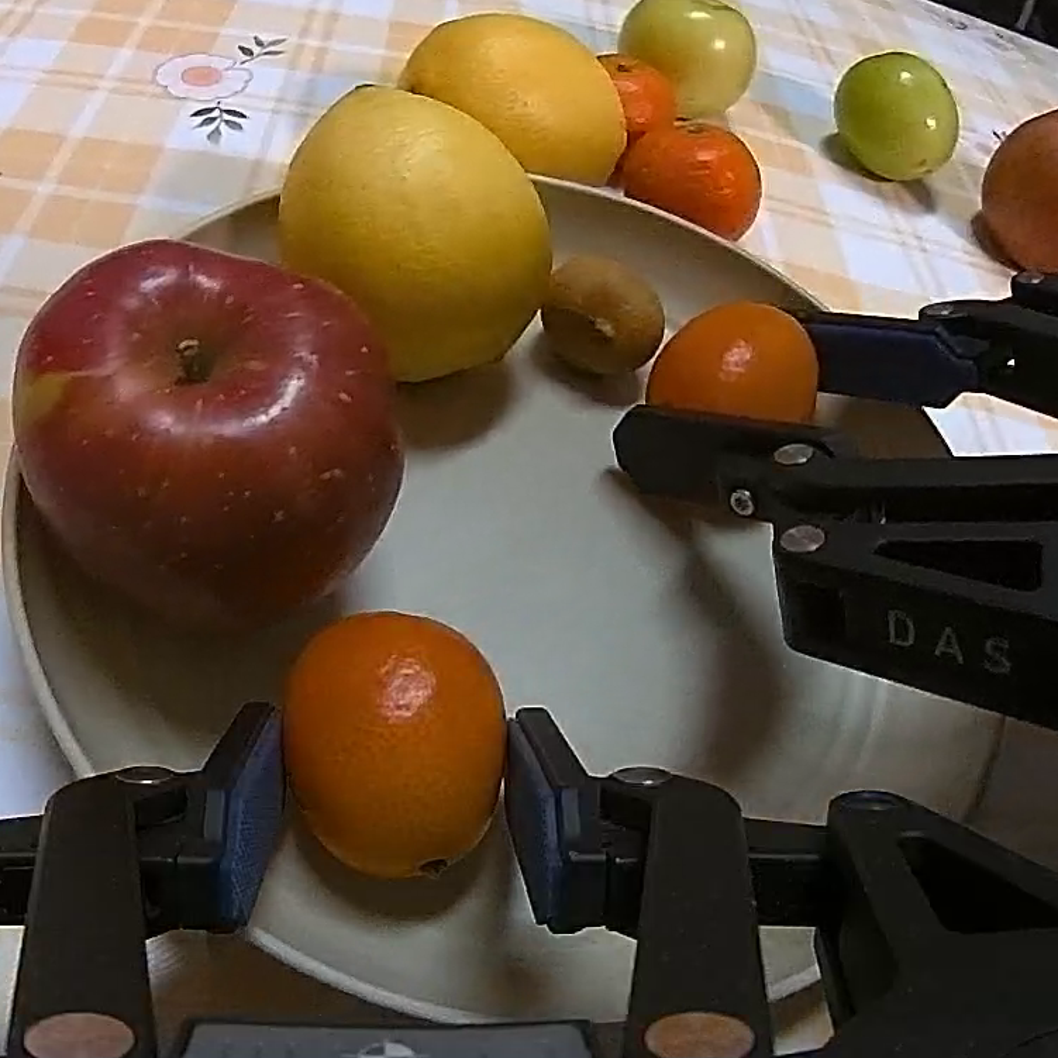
Operator: In a per-half count of items, which half's total, right or left, does the red apple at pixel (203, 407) add to?
Robot: left
Operator: Which way should the red apple be pushed to move it toward the nearest side edge of the photo, right or left?
Robot: left
Operator: If I tell someone to run a cable straight from the camera to one object, which needs less cable, the red apple or the kiwi?
Robot: the red apple
